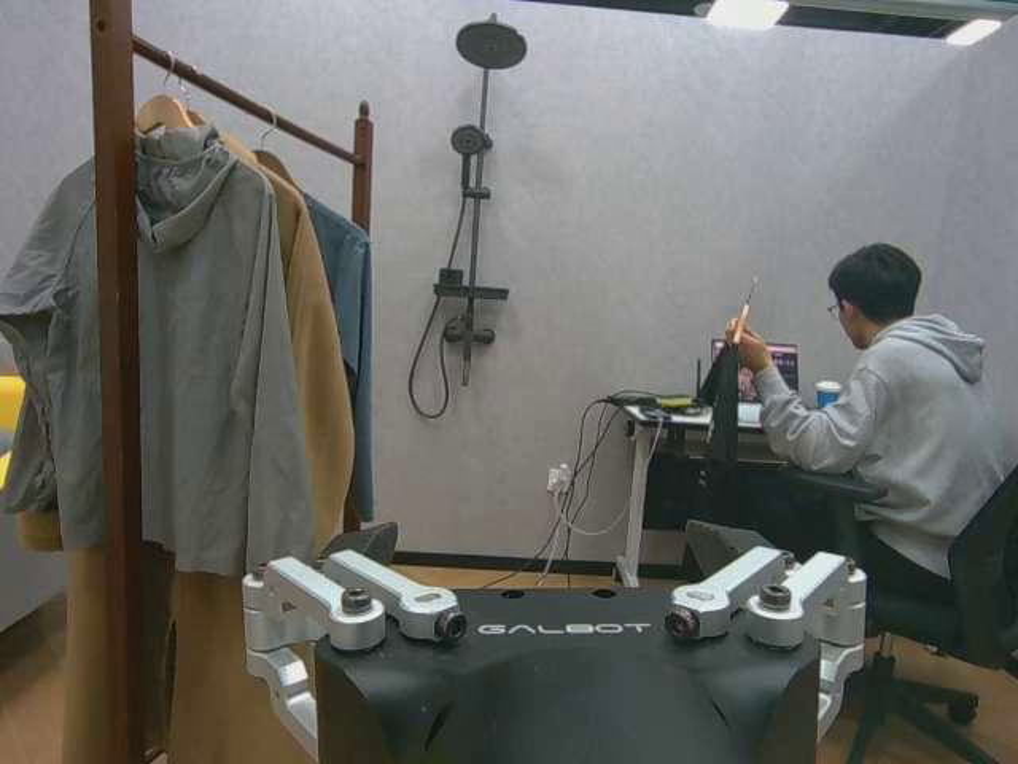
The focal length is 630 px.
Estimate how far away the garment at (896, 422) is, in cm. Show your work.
Real size ≈ 39.0 cm
Edges: (856, 471), (969, 335)
Apparent size = √((969 − 856)² + (471 − 335)²) = 177 px
Depth = focal length × real size ÷ apparent size = 630 × 39.0 ÷ 177 = 138.8 cm
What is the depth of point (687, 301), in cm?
241.0
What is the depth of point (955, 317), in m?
2.272
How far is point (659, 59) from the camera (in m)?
2.292
